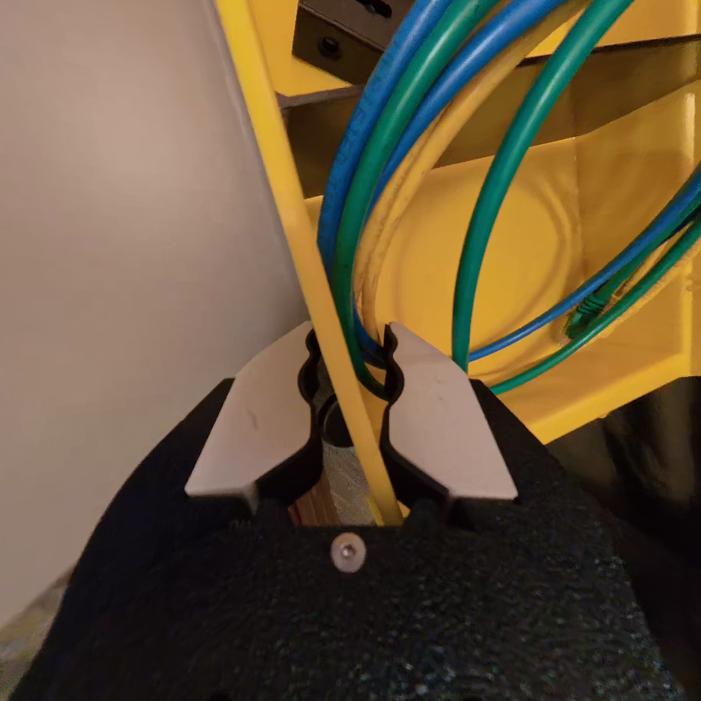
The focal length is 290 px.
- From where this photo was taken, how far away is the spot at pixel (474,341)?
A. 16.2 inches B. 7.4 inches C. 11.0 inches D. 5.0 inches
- B. 7.4 inches
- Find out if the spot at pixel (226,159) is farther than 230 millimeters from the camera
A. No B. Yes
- A. No
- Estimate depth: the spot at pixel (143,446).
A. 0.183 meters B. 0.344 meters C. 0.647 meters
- A. 0.183 meters
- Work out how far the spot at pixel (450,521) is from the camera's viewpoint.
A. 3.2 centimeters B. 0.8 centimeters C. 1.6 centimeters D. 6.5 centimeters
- D. 6.5 centimeters
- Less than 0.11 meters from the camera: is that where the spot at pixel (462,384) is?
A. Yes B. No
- A. Yes
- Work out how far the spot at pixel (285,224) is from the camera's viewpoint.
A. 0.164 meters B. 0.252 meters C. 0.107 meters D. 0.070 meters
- D. 0.070 meters
